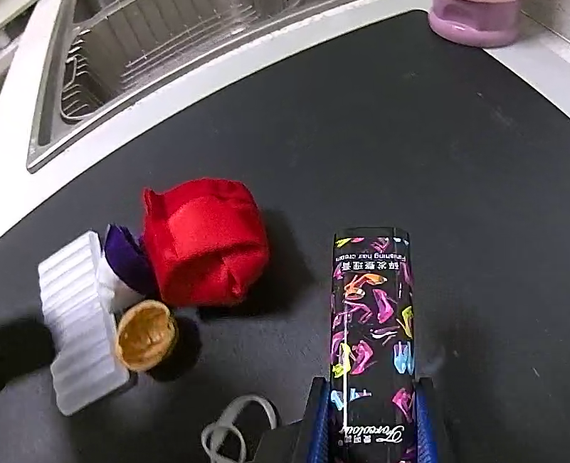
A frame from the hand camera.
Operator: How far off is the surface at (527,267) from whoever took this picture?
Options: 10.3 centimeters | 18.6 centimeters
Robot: 18.6 centimeters
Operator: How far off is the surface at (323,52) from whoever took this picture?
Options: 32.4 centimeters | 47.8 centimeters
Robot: 32.4 centimeters
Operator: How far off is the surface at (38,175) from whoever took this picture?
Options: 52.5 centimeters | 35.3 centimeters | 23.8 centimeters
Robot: 35.3 centimeters
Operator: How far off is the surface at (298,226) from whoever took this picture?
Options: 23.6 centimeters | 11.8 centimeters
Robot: 23.6 centimeters
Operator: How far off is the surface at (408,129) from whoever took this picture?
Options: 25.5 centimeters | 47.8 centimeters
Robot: 25.5 centimeters
